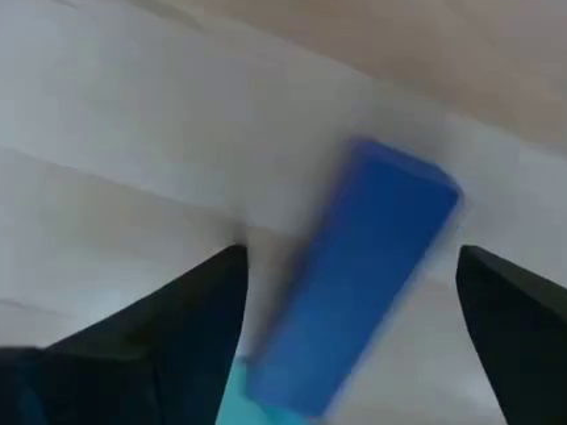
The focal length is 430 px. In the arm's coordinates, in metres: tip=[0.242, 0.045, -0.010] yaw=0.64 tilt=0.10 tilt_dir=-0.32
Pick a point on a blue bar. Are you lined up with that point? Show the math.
Blue bar: pixel (355, 275)
Going straight down, the gripper lands at: (352, 264)
Error right in the image ≈ 0.000 m
Error up in the image ≈ -0.003 m
Image right, in the arm's axes = (cos(yaw), sin(yaw)) = (cos(0.64), sin(0.64)) = (0.802, 0.597)
Image up, in the arm's axes = (-sin(yaw), cos(yaw)) = (-0.597, 0.802)
Move = error right · image right + error up · image up = 0.000 · (0.802, 0.597) + (-0.003) · (-0.597, 0.802) = (0.002, -0.002) m
Goal = tip + move = (0.242, 0.045) + (0.002, -0.002) = (0.244, 0.043) m
Length of the move = √(0.002² + (-0.002)²) = 0.003 m
Lined up (within 0.02 m)? 0.003 < 0.02, so yes
